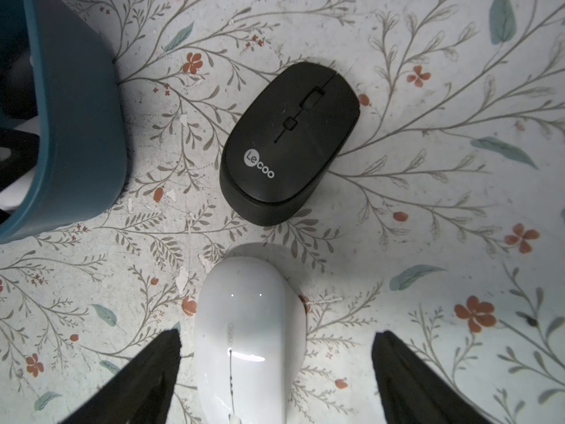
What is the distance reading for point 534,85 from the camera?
133 mm

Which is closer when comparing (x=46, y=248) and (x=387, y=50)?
(x=387, y=50)

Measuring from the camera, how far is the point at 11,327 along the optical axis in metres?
0.20

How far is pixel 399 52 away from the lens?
14.6 centimetres

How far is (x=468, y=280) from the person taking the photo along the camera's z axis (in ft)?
0.46

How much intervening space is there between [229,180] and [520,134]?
0.17 m

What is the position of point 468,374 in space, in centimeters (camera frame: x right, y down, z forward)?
(10.5, 8.6, 13.9)

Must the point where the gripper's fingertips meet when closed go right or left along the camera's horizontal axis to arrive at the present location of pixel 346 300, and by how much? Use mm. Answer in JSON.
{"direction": "right", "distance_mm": 42}

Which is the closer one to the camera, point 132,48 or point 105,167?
point 105,167

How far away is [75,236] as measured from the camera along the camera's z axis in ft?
0.63

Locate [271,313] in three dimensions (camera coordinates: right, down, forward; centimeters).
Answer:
(-0.6, 5.3, 13.5)

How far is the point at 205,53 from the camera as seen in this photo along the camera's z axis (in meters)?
0.17

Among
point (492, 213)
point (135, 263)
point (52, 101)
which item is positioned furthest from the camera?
point (135, 263)

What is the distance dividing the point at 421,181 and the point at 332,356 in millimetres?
115

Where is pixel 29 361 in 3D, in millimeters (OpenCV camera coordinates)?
(-214, 118, 199)

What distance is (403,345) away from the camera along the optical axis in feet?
0.27

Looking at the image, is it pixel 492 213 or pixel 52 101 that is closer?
pixel 52 101

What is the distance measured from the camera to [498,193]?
0.446 feet

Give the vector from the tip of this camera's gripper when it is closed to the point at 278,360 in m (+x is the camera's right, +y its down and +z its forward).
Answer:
(-0.001, 0.026, 0.035)

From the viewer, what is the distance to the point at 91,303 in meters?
0.19

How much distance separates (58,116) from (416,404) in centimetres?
18.7

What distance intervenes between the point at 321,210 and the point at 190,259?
99mm

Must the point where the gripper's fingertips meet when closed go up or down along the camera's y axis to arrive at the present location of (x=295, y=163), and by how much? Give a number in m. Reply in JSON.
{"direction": "up", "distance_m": 0.073}

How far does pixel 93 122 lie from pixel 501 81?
0.788 feet

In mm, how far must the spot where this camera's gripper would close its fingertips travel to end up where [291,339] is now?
57

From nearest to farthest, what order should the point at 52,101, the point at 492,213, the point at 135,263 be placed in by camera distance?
the point at 52,101 → the point at 492,213 → the point at 135,263

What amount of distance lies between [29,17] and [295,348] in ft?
0.73
